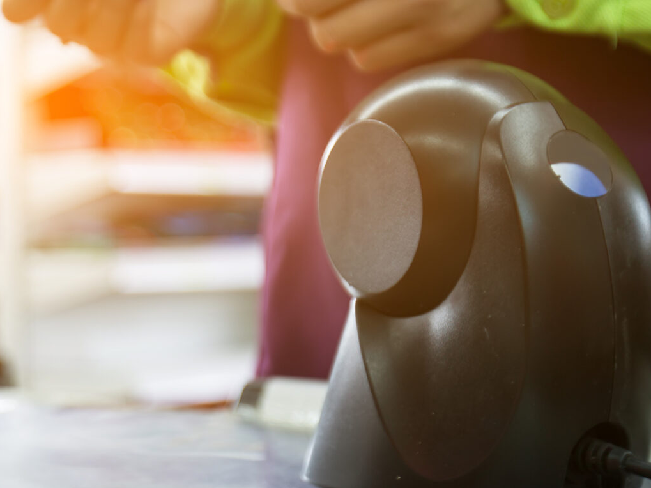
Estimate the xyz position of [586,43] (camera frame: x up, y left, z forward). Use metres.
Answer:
(0.13, -0.17, 0.77)

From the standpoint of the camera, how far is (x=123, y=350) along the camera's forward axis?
295cm

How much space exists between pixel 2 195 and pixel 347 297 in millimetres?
2102

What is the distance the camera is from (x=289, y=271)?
891 mm

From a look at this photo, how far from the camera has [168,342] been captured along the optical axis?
3086mm

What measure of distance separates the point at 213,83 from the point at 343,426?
0.53m

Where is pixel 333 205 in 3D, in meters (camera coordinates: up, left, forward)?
(0.02, 0.00, 0.52)

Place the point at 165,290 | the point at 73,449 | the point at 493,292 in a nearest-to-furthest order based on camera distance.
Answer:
1. the point at 493,292
2. the point at 73,449
3. the point at 165,290

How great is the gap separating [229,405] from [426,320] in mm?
478

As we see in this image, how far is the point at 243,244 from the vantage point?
3.04 metres

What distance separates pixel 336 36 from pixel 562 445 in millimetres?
299

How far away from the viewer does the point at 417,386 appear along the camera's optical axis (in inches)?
19.5

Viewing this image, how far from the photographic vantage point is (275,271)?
2.96 ft

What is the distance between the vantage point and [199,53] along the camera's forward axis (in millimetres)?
964

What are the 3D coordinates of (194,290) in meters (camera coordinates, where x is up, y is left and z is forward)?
(-0.13, 0.35, 3.03)

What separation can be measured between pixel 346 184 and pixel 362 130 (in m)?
0.03

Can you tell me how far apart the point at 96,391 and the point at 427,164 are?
228 cm

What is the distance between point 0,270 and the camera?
2.81 metres

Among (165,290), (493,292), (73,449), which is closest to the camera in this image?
(493,292)

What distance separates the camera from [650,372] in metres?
0.53

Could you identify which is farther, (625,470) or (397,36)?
(397,36)

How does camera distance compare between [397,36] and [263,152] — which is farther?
[263,152]
